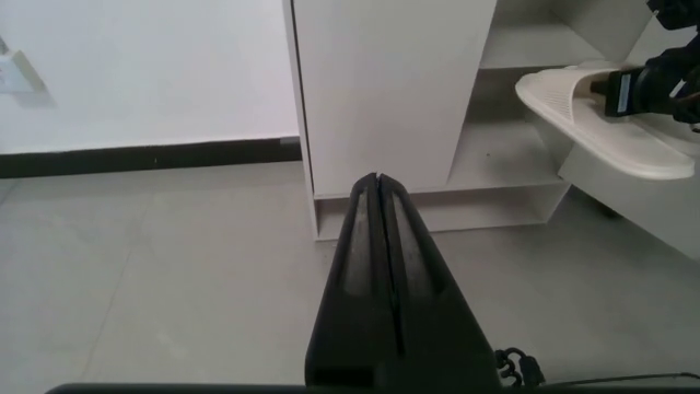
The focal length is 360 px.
1. the depth at the surface at (24, 78)?
60.7 cm
2. The surface at (84, 340) or the white slippers at (591, 104): which one is farther away from the camera?
the surface at (84, 340)
3. What's the camera depth reading for the surface at (168, 327)?
56.8 cm
